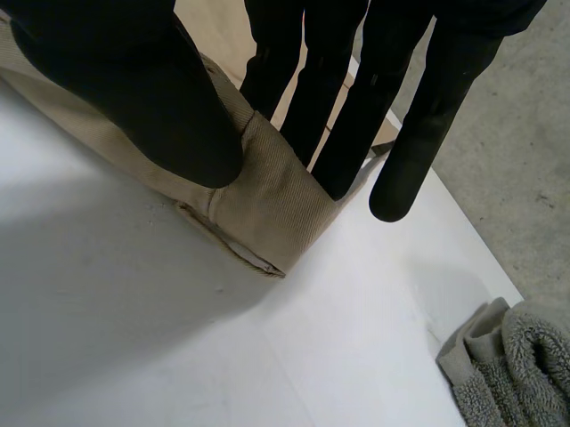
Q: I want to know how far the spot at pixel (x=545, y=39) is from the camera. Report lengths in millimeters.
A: 503
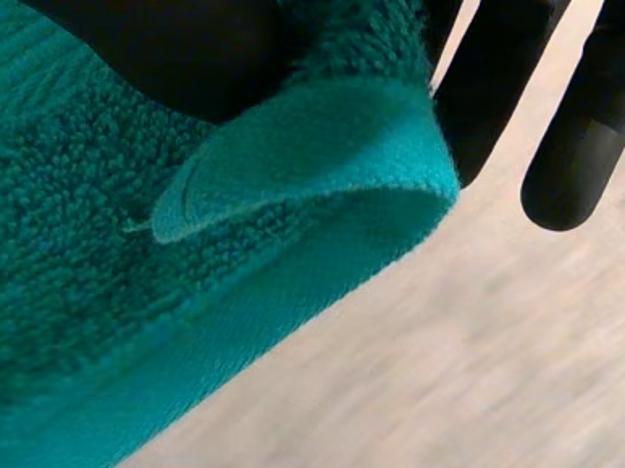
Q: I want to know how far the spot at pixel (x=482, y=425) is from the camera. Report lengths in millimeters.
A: 592
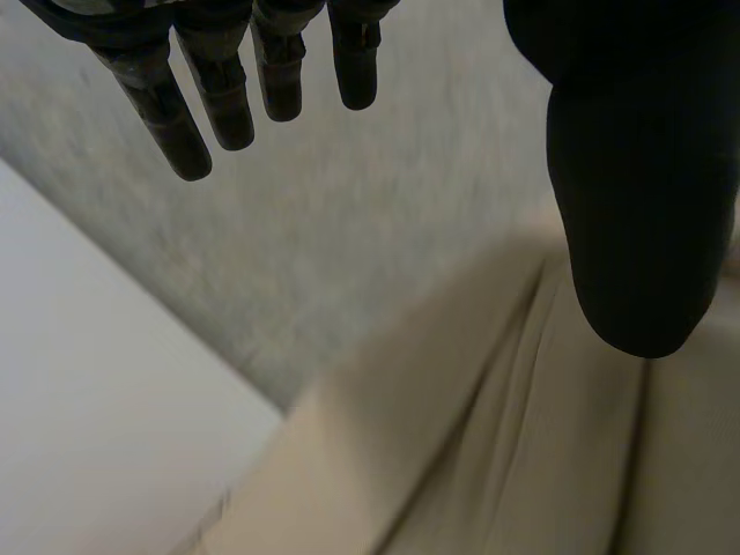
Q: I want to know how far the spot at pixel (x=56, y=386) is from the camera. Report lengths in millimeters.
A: 445
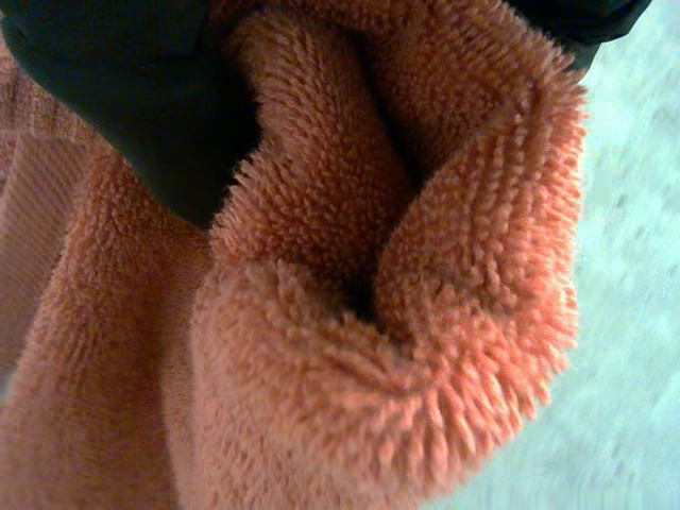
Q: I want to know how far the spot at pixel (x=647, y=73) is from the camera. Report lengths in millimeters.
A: 676
